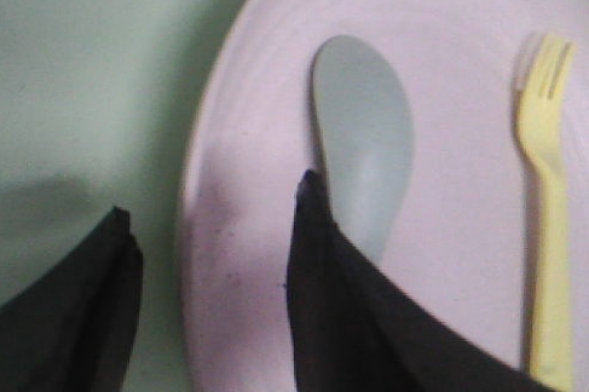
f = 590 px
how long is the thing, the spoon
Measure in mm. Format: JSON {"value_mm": 64}
